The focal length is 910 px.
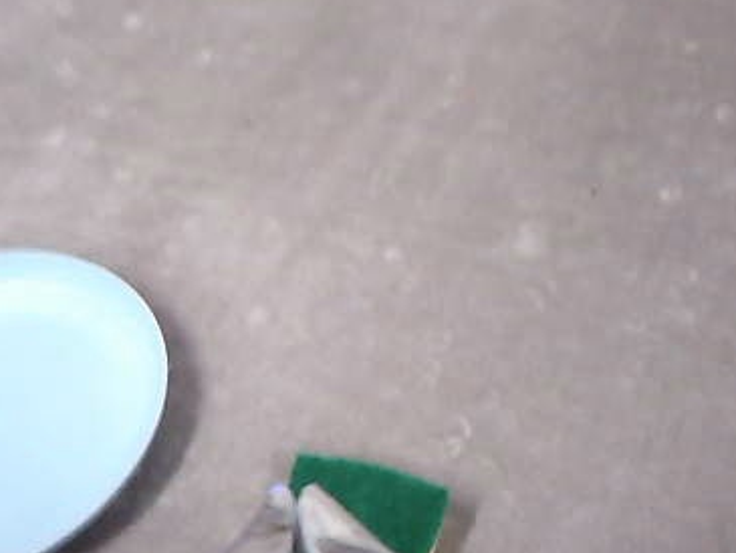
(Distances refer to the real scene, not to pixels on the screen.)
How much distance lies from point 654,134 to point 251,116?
255 millimetres

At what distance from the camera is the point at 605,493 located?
403mm

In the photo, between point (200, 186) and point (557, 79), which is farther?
point (557, 79)

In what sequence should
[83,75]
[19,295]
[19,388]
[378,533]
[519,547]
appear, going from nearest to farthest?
[378,533] < [519,547] < [19,388] < [19,295] < [83,75]

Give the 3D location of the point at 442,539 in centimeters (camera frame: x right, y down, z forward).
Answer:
(3.2, 11.4, 39.0)

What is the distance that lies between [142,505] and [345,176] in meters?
0.24

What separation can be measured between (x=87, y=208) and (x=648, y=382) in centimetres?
34.0

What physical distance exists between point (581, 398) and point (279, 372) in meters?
0.15

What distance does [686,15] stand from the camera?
2.175 feet

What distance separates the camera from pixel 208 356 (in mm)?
470

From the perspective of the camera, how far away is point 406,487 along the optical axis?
14.60 inches

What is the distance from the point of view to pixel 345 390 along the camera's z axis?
1.475 feet

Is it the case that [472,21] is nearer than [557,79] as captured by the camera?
No

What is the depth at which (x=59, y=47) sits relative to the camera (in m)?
0.69

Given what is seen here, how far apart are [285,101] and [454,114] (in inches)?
4.49

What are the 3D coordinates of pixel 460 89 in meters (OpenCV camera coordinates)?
(0.061, -0.123, 0.619)

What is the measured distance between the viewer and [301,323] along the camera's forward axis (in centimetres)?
48.2

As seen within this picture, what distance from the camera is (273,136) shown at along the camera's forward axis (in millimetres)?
596

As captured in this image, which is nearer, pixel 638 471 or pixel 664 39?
pixel 638 471

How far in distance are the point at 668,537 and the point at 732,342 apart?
0.385 ft

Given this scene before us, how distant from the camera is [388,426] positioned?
1.420 feet

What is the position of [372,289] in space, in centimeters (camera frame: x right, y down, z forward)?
(0.2, 0.7, 49.7)

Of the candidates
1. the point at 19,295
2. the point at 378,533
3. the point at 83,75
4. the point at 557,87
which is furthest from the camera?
the point at 83,75
